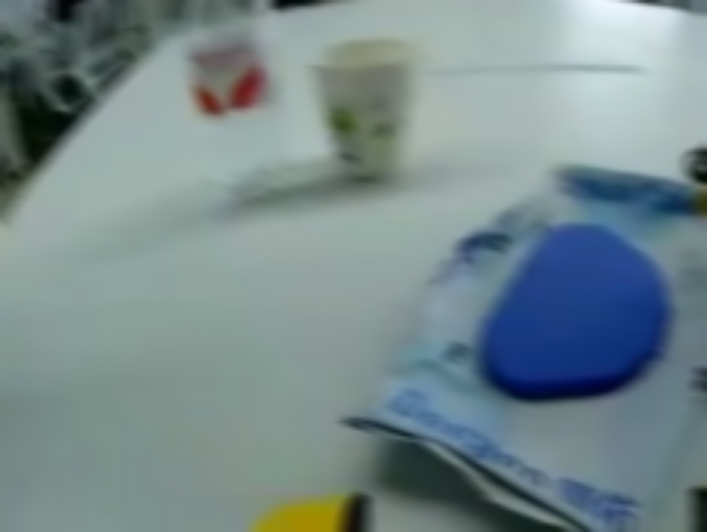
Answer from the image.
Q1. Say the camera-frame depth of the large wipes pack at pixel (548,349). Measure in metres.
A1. The range from the camera to the large wipes pack at pixel (548,349) is 0.175 m.

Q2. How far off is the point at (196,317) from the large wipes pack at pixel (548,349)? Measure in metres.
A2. The 3D distance between the large wipes pack at pixel (548,349) and the point at (196,317) comes to 0.173 m.

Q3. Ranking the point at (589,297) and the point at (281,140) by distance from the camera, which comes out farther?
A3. Between the point at (589,297) and the point at (281,140), the more distant from the lens is the point at (281,140).

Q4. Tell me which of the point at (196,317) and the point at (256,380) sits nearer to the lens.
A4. In the comparison between the point at (196,317) and the point at (256,380), the closer to the camera is the point at (256,380).

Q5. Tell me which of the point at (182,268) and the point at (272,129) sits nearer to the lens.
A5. The nearer to the camera, of the point at (182,268) and the point at (272,129), is the point at (182,268).

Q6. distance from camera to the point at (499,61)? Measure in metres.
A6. Judging by eye, the point at (499,61) is 0.501 m from the camera.

